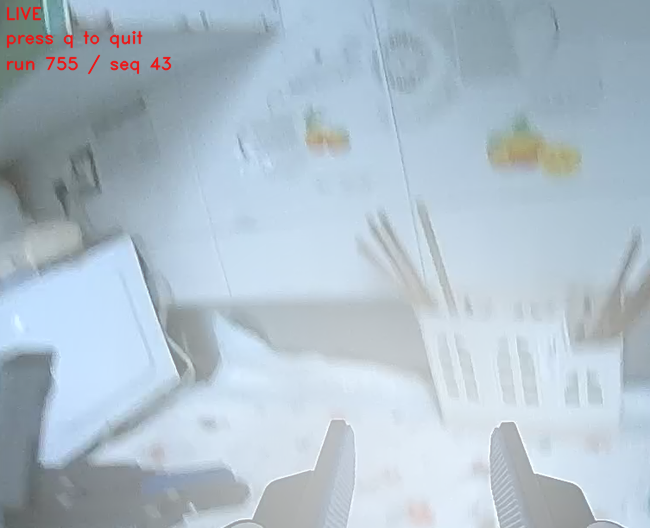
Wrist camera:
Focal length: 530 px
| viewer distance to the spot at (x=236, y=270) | 79.3 cm |
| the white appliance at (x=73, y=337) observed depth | 69.1 cm |
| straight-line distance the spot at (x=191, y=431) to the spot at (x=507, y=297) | 44.2 cm |
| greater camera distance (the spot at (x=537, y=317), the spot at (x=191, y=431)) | The spot at (x=191, y=431) |
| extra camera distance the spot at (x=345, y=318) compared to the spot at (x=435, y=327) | 19.0 cm |
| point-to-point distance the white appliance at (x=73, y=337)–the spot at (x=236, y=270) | 26.3 cm |
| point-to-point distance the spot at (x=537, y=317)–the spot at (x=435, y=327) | 10.2 cm |
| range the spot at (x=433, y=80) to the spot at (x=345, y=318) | 31.7 cm |
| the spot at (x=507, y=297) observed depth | 50.8 cm |
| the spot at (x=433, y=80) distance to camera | 54.0 cm |
